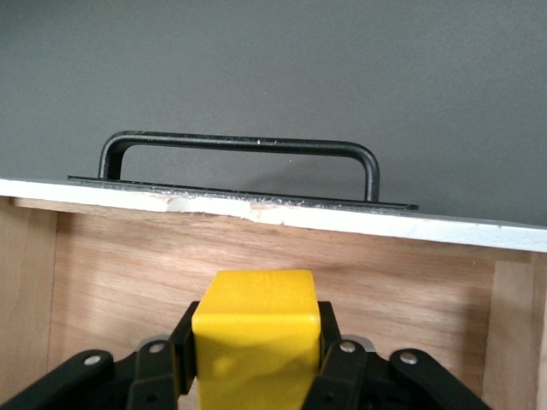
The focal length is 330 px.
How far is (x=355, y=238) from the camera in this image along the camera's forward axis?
0.214m

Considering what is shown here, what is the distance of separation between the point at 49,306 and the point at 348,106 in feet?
1.004

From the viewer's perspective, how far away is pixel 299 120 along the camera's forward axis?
1.036ft

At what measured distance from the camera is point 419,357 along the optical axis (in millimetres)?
106

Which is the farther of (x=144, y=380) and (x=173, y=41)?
(x=173, y=41)

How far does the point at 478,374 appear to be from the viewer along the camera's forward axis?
217 millimetres

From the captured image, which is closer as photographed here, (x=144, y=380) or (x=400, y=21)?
(x=144, y=380)

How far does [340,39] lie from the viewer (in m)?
0.304

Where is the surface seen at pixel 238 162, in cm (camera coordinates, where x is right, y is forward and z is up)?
(-3.8, 33.0, 4.3)

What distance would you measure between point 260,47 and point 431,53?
0.156 meters

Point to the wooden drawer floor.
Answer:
(120, 273)

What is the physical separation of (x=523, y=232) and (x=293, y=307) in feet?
0.333

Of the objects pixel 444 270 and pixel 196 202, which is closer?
pixel 196 202

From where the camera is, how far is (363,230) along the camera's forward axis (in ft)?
0.483

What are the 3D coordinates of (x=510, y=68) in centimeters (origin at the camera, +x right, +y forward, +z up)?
(20.0, 27.9, 11.7)

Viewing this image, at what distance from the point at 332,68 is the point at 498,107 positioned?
0.484 ft

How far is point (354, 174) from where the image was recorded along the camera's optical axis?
1.016ft

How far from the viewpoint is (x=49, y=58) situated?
0.366 m

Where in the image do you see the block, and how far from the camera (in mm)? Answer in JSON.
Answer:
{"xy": [256, 333], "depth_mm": 126}
